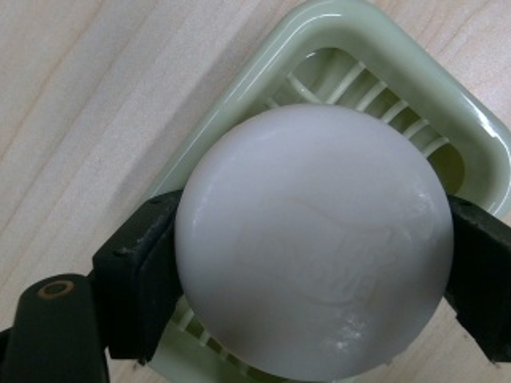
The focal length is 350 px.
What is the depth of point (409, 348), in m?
0.143
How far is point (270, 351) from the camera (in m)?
0.077
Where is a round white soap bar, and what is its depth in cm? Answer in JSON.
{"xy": [315, 230], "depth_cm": 7.3}
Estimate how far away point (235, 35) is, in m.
0.122
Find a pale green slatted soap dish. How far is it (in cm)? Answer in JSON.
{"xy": [337, 58], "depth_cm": 11.7}
